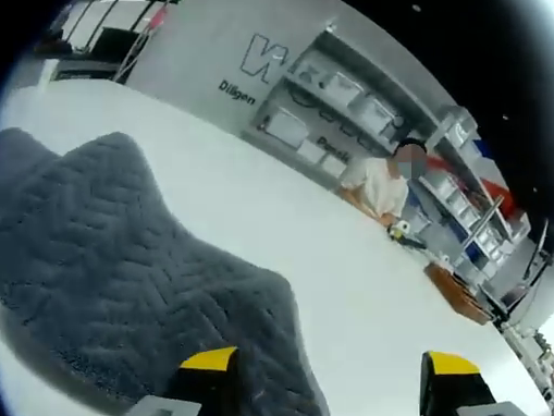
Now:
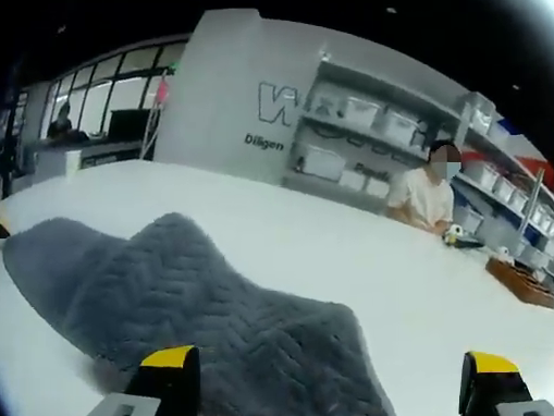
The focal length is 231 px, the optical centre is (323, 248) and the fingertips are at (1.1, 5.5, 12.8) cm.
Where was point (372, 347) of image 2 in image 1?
[305, 330]
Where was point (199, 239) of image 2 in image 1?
[138, 168]
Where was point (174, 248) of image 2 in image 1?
[110, 174]
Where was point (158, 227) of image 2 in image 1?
[99, 146]
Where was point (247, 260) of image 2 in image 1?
[187, 206]
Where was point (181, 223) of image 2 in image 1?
[124, 146]
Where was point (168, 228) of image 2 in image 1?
[109, 149]
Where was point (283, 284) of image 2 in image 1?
[219, 240]
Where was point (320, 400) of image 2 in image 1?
[245, 385]
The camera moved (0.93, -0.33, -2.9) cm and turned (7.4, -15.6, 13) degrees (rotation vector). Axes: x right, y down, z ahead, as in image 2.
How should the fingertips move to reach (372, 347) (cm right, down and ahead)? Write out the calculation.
Match in image 1: (305, 330)
Lens distortion: too large to triangulate
Depth by eye ≈ 23.2 cm
Right of the camera ≈ 5.3 cm
Down from the camera ≈ 10.9 cm
Offset = (right, down, depth) - fingertips = (5.3, 10.9, 23.2) - (1.1, 5.5, 12.8) = (4.2, 5.4, 10.4) cm
Between the fingers? no
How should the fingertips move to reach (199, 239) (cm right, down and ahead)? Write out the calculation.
Match in image 1: (138, 168)
Lens distortion: too large to triangulate
Depth by eye ≈ 20.2 cm
Right of the camera ≈ -12.1 cm
Down from the camera ≈ -0.9 cm
Offset = (right, down, depth) - fingertips = (-12.1, -0.9, 20.2) - (1.1, 5.5, 12.8) = (-13.2, -6.4, 7.4) cm
Between the fingers? no
